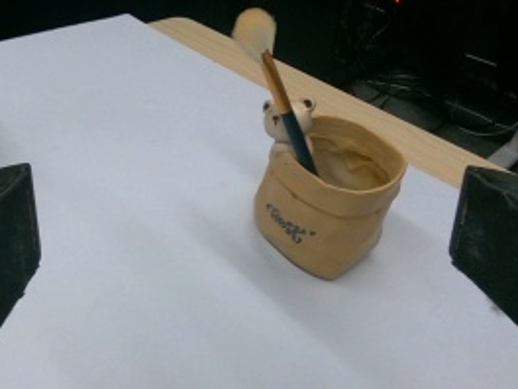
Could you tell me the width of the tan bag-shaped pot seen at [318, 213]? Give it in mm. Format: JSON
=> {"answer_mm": 74}
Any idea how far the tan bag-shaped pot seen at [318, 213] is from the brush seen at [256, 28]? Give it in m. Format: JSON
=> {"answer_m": 0.107}
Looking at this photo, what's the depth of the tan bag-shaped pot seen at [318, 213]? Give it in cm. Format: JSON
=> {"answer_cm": 24.0}
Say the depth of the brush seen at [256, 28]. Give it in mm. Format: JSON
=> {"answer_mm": 211}
